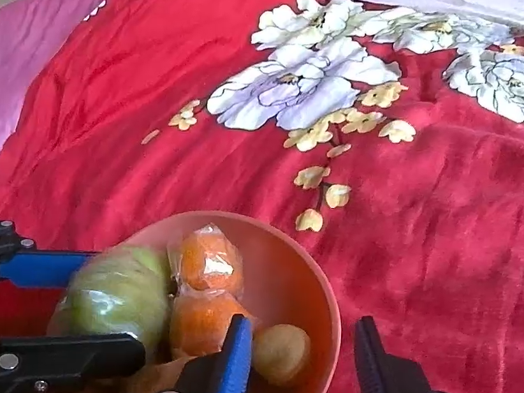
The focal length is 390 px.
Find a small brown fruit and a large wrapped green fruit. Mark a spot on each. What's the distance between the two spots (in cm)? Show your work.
Small brown fruit: pixel (282, 353), depth ≈ 14.2 cm
Large wrapped green fruit: pixel (117, 295), depth ≈ 13.7 cm
Offset in the image plane ≈ 6.6 cm
Depth offset = 14.2 − 13.7 = 0.5 cm
Total distance = √(offset in the image plane² + depth offset²) = √(6.6² + 0.5²) = 6.6 cm
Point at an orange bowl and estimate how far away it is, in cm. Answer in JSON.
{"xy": [316, 282], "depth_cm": 16.0}
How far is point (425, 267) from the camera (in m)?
0.17
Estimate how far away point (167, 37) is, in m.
0.38
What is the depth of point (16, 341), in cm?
9.9
